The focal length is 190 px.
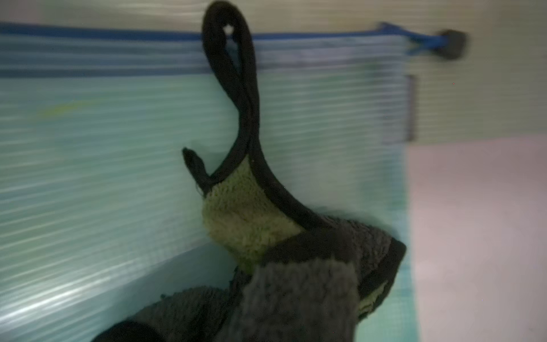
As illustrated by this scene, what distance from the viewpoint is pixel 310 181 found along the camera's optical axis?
0.12 m

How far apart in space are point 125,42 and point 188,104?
4.0cm

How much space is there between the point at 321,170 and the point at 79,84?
134 mm

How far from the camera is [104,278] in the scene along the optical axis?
0.10 m

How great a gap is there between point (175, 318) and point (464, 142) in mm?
188

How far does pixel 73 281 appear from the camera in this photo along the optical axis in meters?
0.10

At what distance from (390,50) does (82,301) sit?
21.5 cm

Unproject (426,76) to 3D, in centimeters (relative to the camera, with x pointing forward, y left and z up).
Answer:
(11.7, -9.4, 5.3)

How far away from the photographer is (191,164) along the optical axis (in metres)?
0.10

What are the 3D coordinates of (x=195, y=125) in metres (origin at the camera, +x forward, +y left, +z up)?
(0.105, 0.042, 0.023)

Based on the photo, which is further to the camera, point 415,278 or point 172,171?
point 415,278

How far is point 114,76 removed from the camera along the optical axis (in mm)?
97

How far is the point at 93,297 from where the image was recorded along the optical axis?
0.10 m

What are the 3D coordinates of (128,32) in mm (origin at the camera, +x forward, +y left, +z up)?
(97, 72, 65)

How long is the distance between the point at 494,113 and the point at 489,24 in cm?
5.1

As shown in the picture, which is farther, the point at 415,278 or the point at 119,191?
the point at 415,278

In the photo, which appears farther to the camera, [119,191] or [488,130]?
[488,130]

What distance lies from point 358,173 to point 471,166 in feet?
0.25

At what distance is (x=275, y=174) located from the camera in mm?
113

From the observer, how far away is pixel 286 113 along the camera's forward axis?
0.11m

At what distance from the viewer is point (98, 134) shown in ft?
0.32
